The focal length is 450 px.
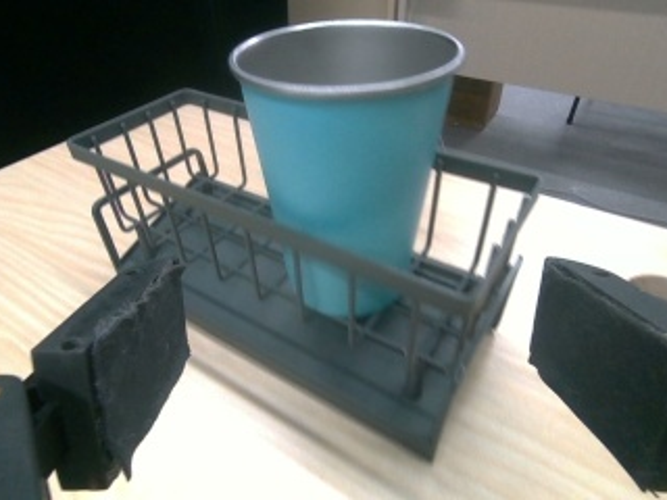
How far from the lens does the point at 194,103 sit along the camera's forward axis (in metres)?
0.300

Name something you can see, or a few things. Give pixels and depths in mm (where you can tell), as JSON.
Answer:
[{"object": "dark wire basket", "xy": [188, 196]}, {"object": "teal metal cup", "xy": [347, 157], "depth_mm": 151}]

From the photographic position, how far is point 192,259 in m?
0.290

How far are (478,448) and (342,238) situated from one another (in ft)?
0.407

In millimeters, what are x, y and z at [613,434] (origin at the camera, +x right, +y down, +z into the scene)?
(45, 29, 74)

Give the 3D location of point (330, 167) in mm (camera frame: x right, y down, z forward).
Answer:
(-1, -28, 155)

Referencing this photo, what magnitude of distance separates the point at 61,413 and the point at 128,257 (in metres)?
0.261

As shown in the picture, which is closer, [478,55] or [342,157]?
[342,157]

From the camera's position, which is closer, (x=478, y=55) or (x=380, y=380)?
(x=380, y=380)

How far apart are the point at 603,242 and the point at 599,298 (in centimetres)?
30.4

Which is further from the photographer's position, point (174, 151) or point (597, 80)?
point (597, 80)

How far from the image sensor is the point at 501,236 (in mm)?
342

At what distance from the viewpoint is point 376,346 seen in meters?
0.234

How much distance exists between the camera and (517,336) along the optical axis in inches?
10.61

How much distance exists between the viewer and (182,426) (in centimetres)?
22.7

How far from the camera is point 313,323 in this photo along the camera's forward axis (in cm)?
24.9

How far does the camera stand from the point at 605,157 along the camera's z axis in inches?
70.34

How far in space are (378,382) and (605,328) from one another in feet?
0.533
